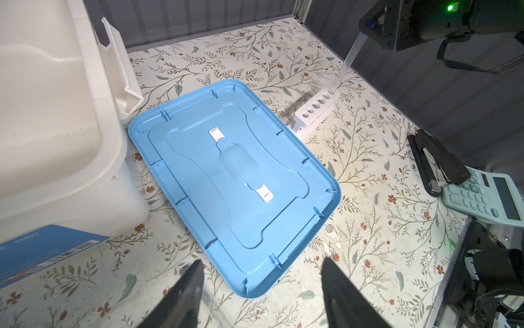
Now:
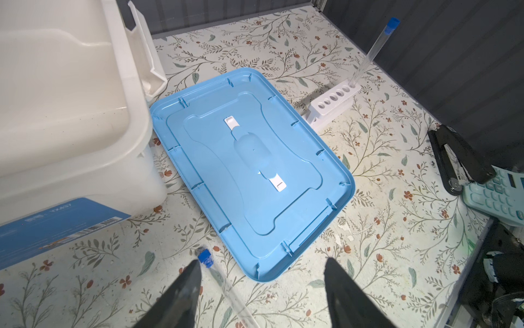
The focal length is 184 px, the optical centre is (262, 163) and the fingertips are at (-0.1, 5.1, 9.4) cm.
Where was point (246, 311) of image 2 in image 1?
out of view
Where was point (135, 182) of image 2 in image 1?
[111, 204]
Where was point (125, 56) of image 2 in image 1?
[97, 75]
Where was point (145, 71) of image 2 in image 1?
[120, 89]
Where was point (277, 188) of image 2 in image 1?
[264, 199]
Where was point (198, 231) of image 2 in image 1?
[183, 248]
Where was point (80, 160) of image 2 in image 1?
[43, 188]
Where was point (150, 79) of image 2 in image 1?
[126, 97]
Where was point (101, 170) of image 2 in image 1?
[69, 197]
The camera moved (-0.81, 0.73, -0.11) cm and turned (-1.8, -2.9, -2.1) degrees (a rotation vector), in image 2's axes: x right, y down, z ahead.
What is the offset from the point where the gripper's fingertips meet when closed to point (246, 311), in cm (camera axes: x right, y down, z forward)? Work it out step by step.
Match in image 1: out of view, so can't triangulate
Depth by eye ≈ 23.9 cm
Right of the camera ≈ -2.0 cm
Down from the camera ≈ 18.0 cm
From the fingertips = (right, down, depth) - fingertips = (-2.0, 18.0, 23.9) - (-0.1, 5.1, 9.4) = (-1.9, 12.9, 14.5) cm
Is that point where the fingertips would close? no
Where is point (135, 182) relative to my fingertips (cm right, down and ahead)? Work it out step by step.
Match in image 1: (111, 204)
Lens distortion: small
Without the rotation = (111, 204) rotated by (1.8, 2.9, 2.1) degrees = (126, 191)
Parallax in x = 126 - 135 = -9 px, too small to triangulate
Depth by eye ≈ 17.5 cm
Right of the camera ≈ -12.1 cm
Down from the camera ≈ 1.6 cm
From the fingertips = (right, down, depth) - fingertips = (-12.1, 1.6, 17.5) - (-0.1, 5.1, 9.4) = (-12.0, -3.5, 8.1) cm
Is that point where the fingertips would close? no
